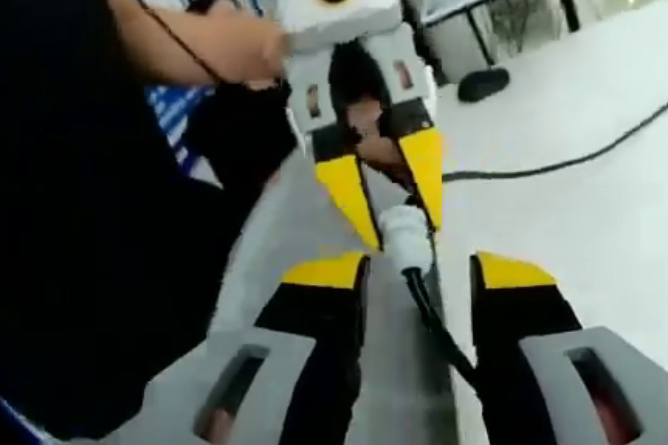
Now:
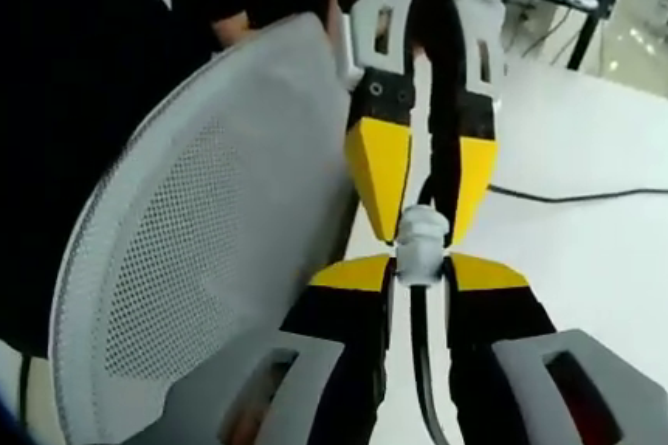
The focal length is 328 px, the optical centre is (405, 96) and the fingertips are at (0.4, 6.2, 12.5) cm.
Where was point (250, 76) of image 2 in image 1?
[287, 209]
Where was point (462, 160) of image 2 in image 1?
[407, 157]
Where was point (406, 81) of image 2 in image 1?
[340, 125]
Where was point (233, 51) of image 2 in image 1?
[264, 194]
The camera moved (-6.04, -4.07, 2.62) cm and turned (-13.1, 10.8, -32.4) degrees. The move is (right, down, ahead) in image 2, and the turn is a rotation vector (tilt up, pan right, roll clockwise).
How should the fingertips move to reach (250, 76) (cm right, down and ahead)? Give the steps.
Match in image 1: (287, 209)
Lens distortion: large, but it mostly cancels out here
Without the rotation = (287, 209) rotated by (13.1, -10.8, 32.4) degrees = (193, 38)
Parallax in x = 193 − 250 = -57 px
Pixels from centre = 193 − 405 = -212 px
Depth = (focal length × move right − pixels from centre × move ahead) / parallax = (328 × (-6.04) − (-212) × 2.62) / (-57) = (-1981.12 − (-555.44)) / (-57) = -1425.68 / (-57) = 25.0 cm
Right of the camera ≈ -12.9 cm
Down from the camera ≈ -1.6 cm
From the fingertips = (right, down, depth) − fingertips = (-12.9, -1.6, 25.0) − (0.4, 6.2, 12.5) = (-13.3, -7.8, 12.5) cm
Is that point where the fingertips would close? no
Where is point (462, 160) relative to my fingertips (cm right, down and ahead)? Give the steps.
Match in image 1: (407, 157)
Lens distortion: small
Without the rotation = (407, 157) rotated by (13.1, -10.8, 32.4) degrees = (335, 60)
Parallax in x = 335 − 462 = -127 px
Pixels from centre = 335 − 405 = -70 px
Depth = (focal length × move right − pixels from centre × move ahead) / parallax = (328 × (-6.04) − (-70) × 2.62) / (-127) = (-1981.12 − (-183.4)) / (-127) = -1797.72 / (-127) = 14.2 cm
Right of the camera = (x − centre x) × depth / focal length = (462 − 405) × 14.2 / 328 = 2.5 cm
Down from the camera = (y − centre y) × depth / focal length = (160 − 96) × 14.2 / 328 = 2.8 cm
From the fingertips = (right, down, depth) − fingertips = (2.5, 2.8, 14.2) − (0.4, 6.2, 12.5) = (2.1, -3.4, 1.7) cm
Is that point where the fingertips would close? no
